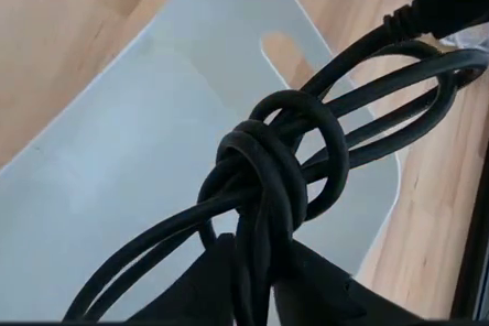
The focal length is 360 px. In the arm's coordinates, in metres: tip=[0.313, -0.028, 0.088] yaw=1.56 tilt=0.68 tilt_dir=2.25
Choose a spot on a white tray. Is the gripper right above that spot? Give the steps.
White tray: at (107, 173)
Where the gripper would land: (145, 227)
Error right in the picture ≈ -0.021 m
Error up in the picture ≈ 0.028 m
Picture right, in the arm's axes = (cos(yaw), sin(yaw)) = (cos(1.56), sin(1.56)) = (0.011, 1.000)
Picture up, in the arm's axes = (-sin(yaw), cos(yaw)) = (-1.000, 0.011)
Move = error right * picture right + error up * picture up = -0.021 * (0.011, 1.000) + 0.028 * (-1.000, 0.011) = (-0.028, -0.021) m
Target = tip + move = (0.313, -0.028) + (-0.028, -0.021) = (0.285, -0.049) m
Length of the move = sqrt((-0.028)^2 + (-0.021)^2) = 0.035 m
Lined up (within 0.02 m)? 0.035 >= 0.02, so no
